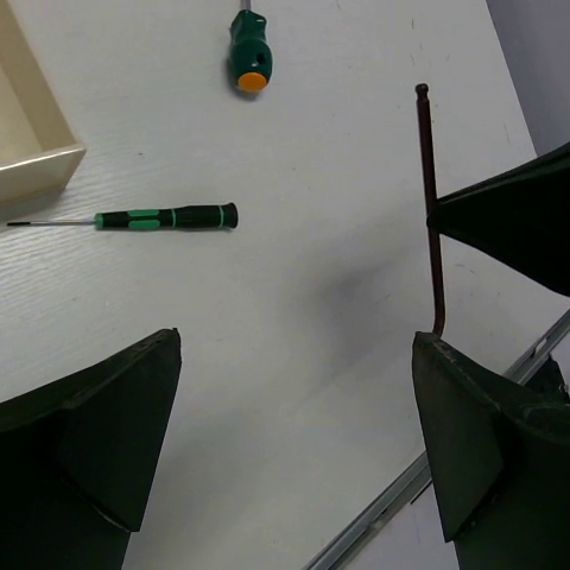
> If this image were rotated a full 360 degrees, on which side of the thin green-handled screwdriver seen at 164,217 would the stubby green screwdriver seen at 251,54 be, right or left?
Right.
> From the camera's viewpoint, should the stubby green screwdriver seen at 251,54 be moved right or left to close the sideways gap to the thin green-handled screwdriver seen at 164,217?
Left.
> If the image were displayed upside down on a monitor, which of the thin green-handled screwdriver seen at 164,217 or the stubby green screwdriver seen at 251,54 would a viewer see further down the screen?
The stubby green screwdriver.
